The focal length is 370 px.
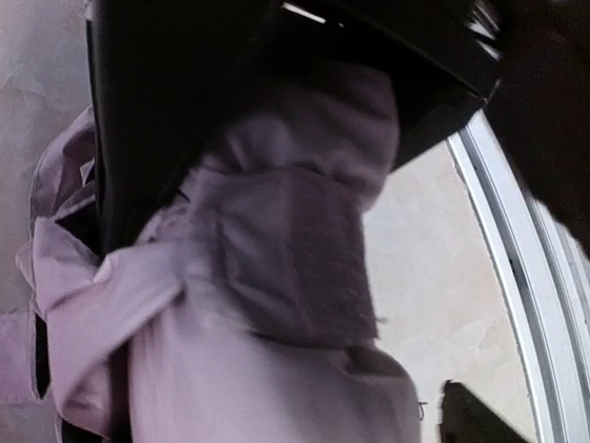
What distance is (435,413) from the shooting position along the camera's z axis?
11.7cm

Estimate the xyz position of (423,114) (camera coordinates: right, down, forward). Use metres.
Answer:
(0.027, -0.023, 0.074)

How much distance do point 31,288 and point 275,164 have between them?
0.096 meters

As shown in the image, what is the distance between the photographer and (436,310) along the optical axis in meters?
0.133

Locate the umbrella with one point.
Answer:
(258, 328)

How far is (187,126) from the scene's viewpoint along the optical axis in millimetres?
52

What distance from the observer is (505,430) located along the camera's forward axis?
0.062 meters

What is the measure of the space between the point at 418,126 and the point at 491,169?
121mm

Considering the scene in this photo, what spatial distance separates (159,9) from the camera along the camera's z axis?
0.124 ft

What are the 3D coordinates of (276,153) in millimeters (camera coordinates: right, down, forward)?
(-3, -11, 57)

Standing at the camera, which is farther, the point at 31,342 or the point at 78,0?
the point at 78,0

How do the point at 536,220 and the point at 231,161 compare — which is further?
the point at 536,220

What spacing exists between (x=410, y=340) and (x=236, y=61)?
11.4 cm

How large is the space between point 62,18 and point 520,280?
25.3 cm

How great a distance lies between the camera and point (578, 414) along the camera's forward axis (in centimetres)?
13.1

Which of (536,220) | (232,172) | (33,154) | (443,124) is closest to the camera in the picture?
(232,172)

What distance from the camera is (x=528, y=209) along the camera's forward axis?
169mm

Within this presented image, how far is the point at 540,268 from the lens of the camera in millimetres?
156
